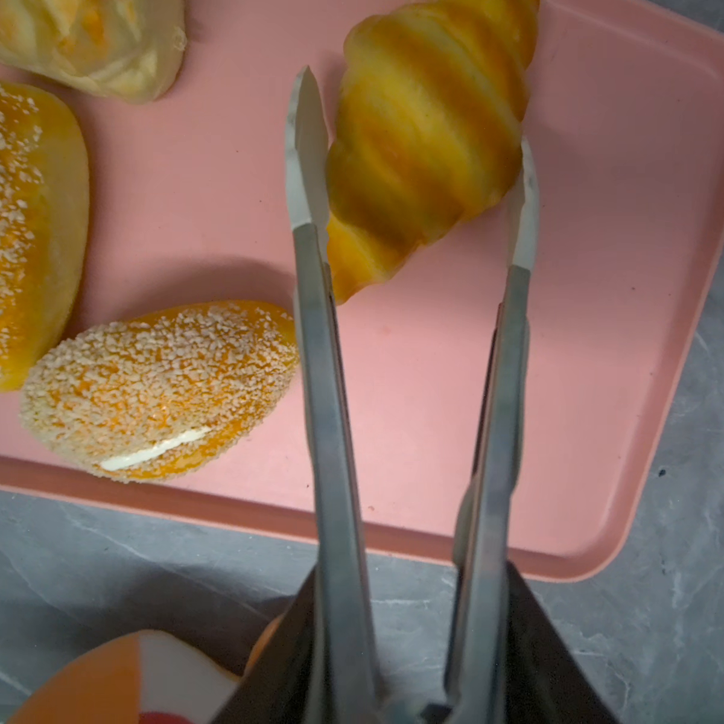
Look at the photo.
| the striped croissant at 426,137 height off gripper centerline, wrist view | 0.085 m up. |
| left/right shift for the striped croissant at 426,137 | 0.007 m to the right. |
